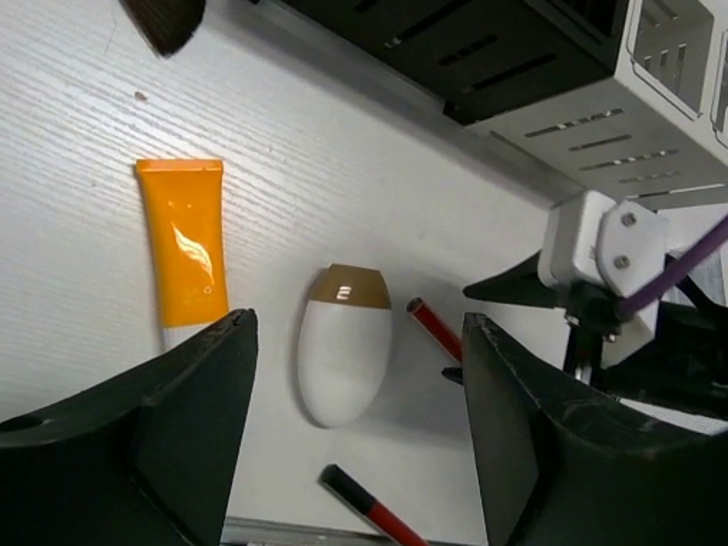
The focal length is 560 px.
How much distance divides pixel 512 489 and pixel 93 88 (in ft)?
0.954

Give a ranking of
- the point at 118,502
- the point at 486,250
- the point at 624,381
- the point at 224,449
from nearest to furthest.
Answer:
1. the point at 118,502
2. the point at 224,449
3. the point at 624,381
4. the point at 486,250

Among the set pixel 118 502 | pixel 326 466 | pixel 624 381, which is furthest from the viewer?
pixel 326 466

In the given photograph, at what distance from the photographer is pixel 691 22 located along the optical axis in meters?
0.368

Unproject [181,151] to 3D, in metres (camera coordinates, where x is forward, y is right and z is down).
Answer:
(0.314, -0.102, -0.068)

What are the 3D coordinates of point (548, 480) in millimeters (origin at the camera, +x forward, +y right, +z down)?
(71, 24, 26)

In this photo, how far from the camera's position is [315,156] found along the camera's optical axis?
0.356 m

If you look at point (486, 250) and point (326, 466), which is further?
point (486, 250)

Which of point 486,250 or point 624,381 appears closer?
point 624,381

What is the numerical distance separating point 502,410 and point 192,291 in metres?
0.234

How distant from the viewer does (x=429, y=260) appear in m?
0.401

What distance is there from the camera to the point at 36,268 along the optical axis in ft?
0.915

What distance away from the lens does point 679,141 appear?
1.151ft

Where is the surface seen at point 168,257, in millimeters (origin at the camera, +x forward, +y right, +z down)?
(299, -103, -8)

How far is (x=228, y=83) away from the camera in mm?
327

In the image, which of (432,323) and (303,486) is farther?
(432,323)

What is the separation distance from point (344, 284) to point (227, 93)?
0.131m

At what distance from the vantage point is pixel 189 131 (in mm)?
316

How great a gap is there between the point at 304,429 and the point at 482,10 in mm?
260

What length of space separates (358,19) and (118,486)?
11.99 inches

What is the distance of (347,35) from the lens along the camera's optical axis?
341 millimetres

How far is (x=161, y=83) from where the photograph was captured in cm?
30.8

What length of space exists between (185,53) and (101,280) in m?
0.134
